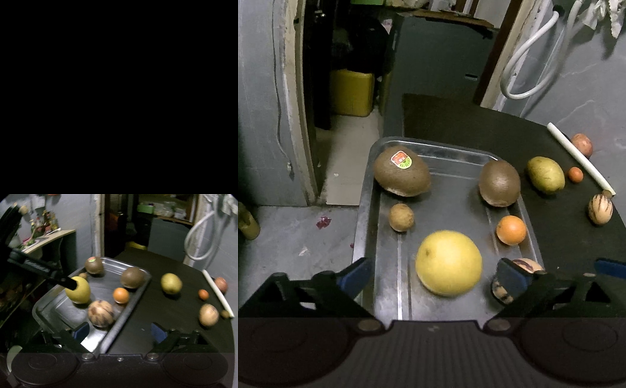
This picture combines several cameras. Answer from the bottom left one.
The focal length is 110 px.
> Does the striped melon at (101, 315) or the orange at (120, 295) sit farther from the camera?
The orange
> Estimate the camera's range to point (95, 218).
About 69.5 centimeters
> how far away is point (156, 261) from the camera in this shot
About 41.5 centimeters
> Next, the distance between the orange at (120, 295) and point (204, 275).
About 40.8 centimeters
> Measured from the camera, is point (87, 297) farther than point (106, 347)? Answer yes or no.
Yes
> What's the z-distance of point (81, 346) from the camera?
About 6.7 centimeters
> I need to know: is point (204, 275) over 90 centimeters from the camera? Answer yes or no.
No
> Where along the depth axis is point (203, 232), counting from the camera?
About 45.2 centimeters
